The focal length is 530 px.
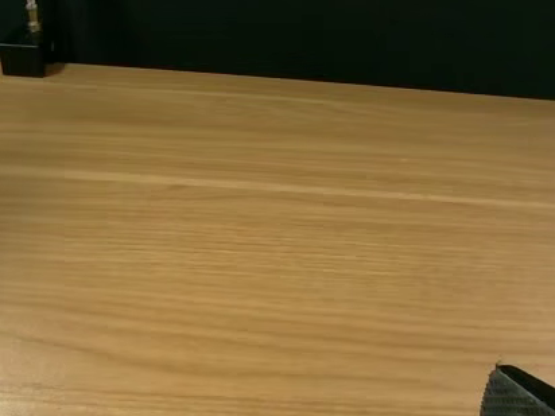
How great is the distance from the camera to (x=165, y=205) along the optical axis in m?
0.384

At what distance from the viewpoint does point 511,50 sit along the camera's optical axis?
2.262 feet

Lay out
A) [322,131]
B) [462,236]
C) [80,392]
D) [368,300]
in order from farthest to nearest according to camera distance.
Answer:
[322,131] > [462,236] > [368,300] > [80,392]

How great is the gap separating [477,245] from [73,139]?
33.9cm

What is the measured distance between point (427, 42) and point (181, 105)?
1.136 ft

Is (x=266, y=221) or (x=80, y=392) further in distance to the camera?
(x=266, y=221)

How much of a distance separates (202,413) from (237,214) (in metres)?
0.165

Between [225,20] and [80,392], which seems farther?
[225,20]

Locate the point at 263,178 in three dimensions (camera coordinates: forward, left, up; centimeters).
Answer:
(43.1, 1.2, 2.4)

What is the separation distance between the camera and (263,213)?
391 millimetres

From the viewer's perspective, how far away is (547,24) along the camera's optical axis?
0.673m

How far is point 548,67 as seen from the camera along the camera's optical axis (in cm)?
70.2

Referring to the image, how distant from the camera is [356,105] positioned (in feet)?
1.877

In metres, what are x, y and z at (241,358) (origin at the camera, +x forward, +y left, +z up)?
(0.280, 0.019, -0.081)

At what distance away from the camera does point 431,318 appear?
32.5 cm

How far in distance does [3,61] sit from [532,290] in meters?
0.536

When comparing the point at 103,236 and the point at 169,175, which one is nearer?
the point at 103,236

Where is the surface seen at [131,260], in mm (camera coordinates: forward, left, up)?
(331, 94, -34)

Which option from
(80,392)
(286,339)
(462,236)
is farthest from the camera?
(462,236)

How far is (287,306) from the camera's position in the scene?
1.038 ft

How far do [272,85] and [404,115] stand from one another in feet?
0.482

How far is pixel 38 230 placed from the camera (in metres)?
0.342

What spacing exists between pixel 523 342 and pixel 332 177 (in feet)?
0.631
